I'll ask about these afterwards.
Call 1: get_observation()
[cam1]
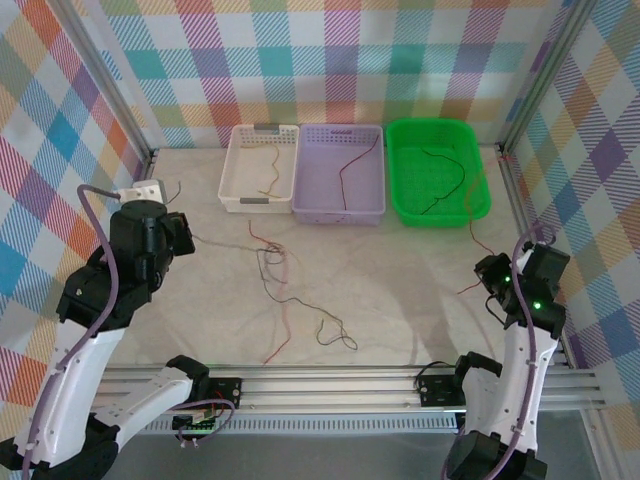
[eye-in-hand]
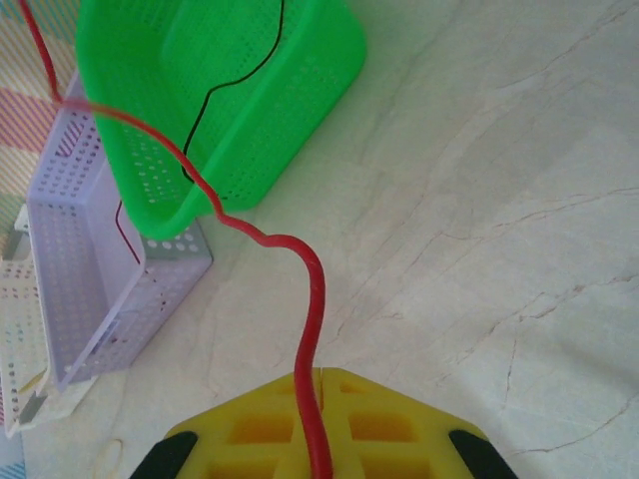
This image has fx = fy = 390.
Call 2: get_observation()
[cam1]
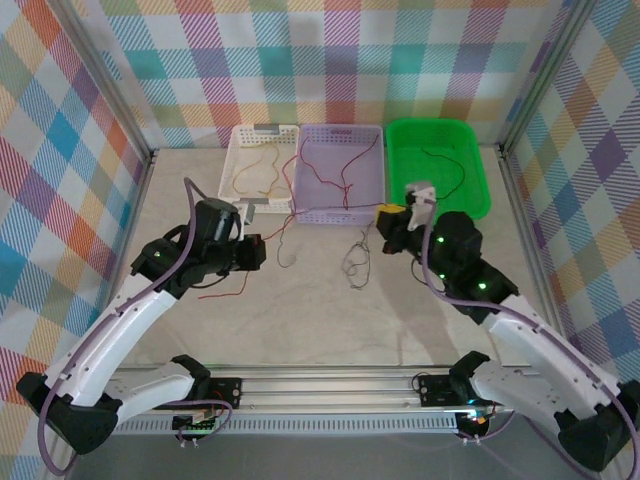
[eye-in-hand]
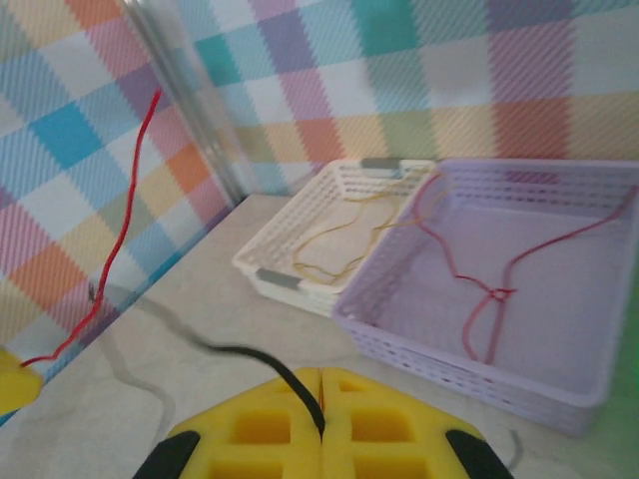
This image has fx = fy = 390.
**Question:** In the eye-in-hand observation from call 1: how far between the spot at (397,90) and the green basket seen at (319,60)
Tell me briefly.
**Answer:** Between the spot at (397,90) and the green basket seen at (319,60), the distance is 2.6 in.

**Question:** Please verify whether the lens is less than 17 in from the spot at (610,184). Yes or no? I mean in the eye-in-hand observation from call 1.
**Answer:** yes

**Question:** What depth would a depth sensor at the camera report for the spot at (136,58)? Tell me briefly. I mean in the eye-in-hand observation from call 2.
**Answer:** The camera is separated from the spot at (136,58) by 29.5 in.

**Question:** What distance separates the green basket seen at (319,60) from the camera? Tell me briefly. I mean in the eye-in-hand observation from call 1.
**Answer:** The green basket seen at (319,60) lies at roughly 10.2 in from the camera.

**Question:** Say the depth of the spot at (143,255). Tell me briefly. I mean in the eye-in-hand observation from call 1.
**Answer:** Seen from the camera, the spot at (143,255) lies at a depth of 13.8 in.

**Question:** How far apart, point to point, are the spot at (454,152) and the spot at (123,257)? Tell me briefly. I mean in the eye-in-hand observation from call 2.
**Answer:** Taking depth into account, the spot at (454,152) and the spot at (123,257) are 25.4 in apart.

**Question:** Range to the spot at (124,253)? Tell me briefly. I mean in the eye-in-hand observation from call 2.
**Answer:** In camera coordinates, the spot at (124,253) has a depth of 30.7 in.

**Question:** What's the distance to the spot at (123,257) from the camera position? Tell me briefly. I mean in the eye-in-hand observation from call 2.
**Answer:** From the lens, the spot at (123,257) is about 30.6 in away.

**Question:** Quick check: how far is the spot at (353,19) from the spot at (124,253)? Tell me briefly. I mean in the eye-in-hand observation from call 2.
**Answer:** The spot at (353,19) and the spot at (124,253) are 23.5 in apart.

